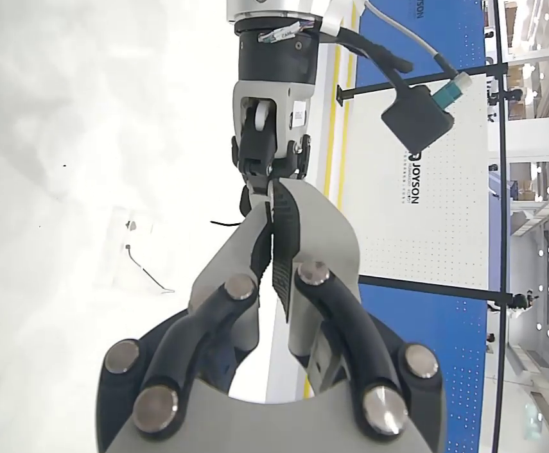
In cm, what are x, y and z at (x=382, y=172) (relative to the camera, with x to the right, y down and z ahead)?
(68.9, -32.0, 202.7)

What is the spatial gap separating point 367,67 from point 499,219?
4.361ft

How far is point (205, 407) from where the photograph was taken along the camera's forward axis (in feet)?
0.217

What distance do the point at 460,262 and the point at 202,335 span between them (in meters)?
1.991

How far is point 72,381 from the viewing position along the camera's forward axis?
0.329 m

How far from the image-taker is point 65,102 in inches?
11.35

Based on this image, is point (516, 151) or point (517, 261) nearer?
point (516, 151)

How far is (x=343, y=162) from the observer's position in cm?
217.4

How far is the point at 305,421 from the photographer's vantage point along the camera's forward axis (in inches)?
2.55

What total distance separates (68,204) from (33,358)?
0.464 feet

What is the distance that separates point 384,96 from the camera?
2.032 m

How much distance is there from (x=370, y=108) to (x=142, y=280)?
2.059 metres

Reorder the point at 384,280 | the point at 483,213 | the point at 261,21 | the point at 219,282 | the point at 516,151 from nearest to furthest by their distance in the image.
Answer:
1. the point at 219,282
2. the point at 261,21
3. the point at 483,213
4. the point at 384,280
5. the point at 516,151

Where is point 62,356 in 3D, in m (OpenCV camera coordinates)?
(-0.208, 0.128, 0.318)

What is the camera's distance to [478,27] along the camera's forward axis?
1.798m

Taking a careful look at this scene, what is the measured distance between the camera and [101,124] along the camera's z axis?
32.2cm

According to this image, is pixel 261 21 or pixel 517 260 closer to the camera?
pixel 261 21

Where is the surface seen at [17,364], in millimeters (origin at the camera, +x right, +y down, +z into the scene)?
(-227, 123, 284)

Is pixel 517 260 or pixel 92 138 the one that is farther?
pixel 517 260

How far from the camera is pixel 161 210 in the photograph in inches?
15.73

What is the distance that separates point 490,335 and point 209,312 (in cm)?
212.0

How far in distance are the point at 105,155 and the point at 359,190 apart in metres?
1.927

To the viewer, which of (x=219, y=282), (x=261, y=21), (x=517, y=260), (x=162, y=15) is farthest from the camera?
(x=517, y=260)
